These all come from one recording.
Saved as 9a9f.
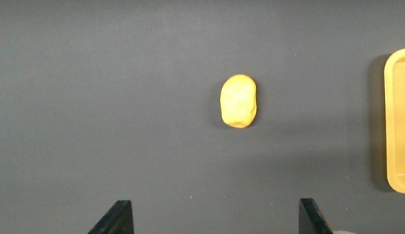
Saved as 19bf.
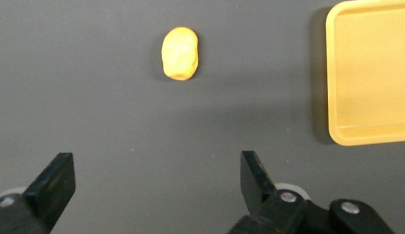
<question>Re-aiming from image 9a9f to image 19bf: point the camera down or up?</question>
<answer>Down</answer>
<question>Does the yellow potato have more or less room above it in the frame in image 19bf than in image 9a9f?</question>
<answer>Less</answer>
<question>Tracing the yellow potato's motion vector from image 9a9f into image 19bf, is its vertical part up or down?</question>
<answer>Up</answer>
